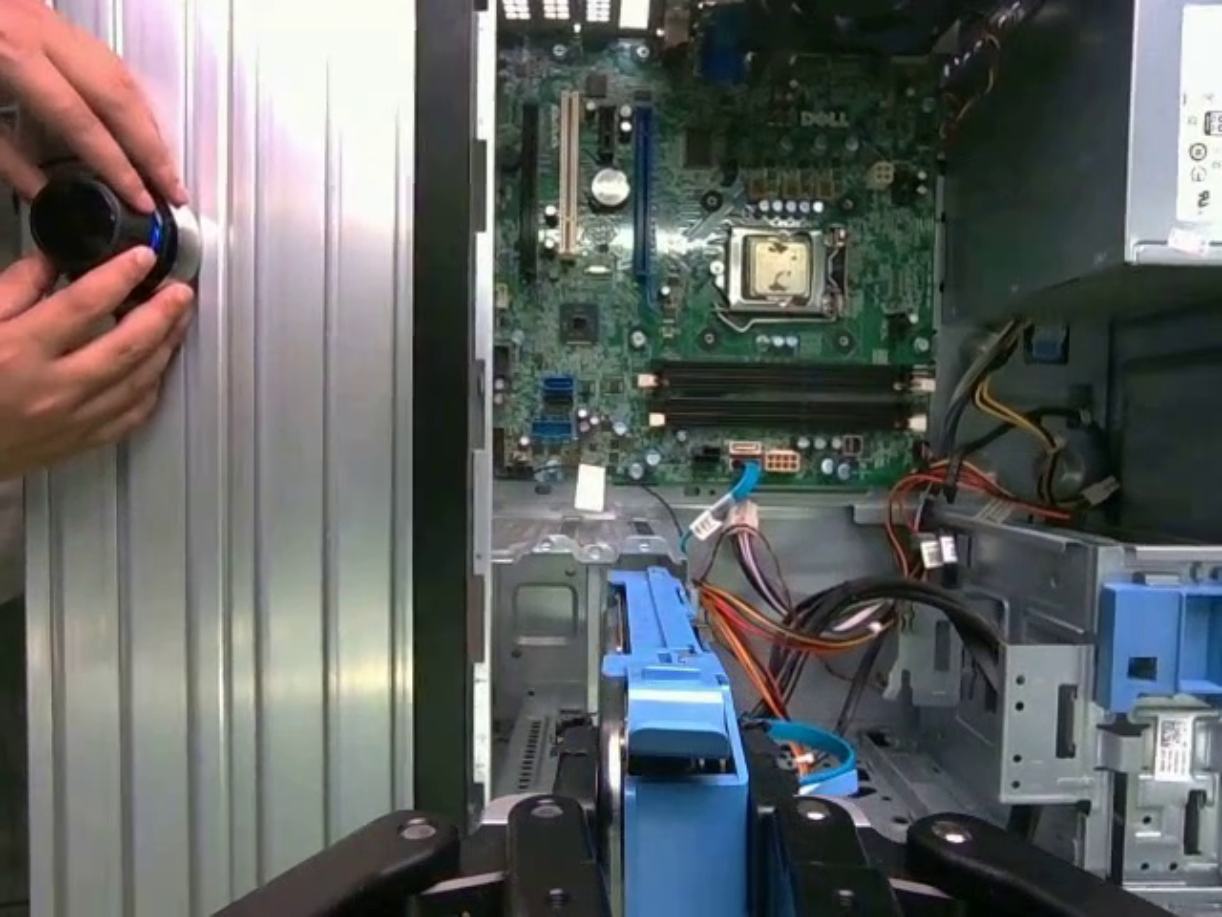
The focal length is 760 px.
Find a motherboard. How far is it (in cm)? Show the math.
Position in the image: (718, 220)
Edges: (709, 479), (720, 55)
Size in the image = sqrt((720 - 709)**2 + (479 - 55)**2) = 424 px
True size ~ 22.6 cm
Distance from the camera = focal length * true size / size in the image = 760 * 22.6 / 424 = 40.5 cm
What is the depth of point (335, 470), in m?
0.433
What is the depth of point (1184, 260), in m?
0.277
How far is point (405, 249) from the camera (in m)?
0.429
